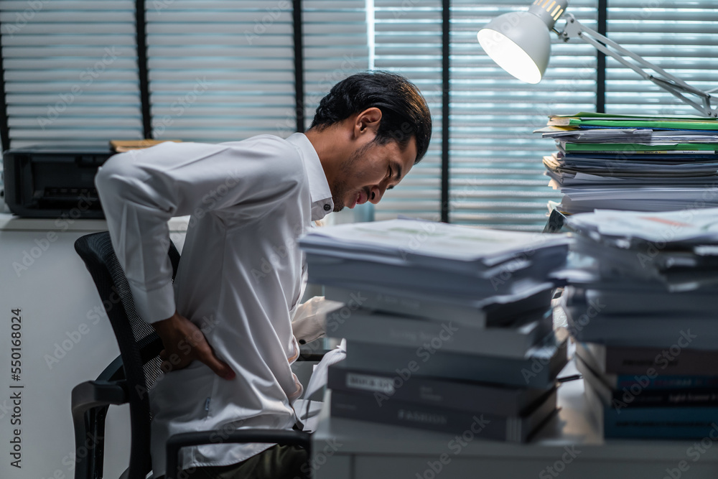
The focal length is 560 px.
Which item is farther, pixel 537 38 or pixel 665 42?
pixel 665 42

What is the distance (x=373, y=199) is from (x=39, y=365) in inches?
56.4

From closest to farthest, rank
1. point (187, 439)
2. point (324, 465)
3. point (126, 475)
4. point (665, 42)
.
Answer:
point (324, 465) → point (187, 439) → point (126, 475) → point (665, 42)

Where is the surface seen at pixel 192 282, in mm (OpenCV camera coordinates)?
(-347, 90, 1179)

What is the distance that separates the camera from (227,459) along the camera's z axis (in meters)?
1.10

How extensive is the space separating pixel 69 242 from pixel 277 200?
127 centimetres

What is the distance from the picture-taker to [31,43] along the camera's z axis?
8.37ft

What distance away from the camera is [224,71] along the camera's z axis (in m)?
2.55

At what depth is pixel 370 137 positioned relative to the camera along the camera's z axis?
1.35 m

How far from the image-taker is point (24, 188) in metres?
2.09

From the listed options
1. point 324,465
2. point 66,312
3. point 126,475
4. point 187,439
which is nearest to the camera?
point 324,465

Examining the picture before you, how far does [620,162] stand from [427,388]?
860mm

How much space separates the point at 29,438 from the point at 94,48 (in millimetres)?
1658

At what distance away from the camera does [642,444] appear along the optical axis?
668 millimetres

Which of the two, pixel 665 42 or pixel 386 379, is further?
pixel 665 42

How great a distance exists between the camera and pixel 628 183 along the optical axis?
129cm

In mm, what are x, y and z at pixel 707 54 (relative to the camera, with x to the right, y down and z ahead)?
(1501, -798, 2432)

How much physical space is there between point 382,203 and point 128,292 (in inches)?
62.4

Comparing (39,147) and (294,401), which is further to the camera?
(39,147)

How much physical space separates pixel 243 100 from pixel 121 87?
21.9 inches

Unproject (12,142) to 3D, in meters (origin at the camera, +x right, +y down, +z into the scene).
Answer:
(-1.61, -0.45, 2.62)

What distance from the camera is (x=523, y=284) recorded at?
68 cm

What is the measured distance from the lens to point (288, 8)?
249 centimetres
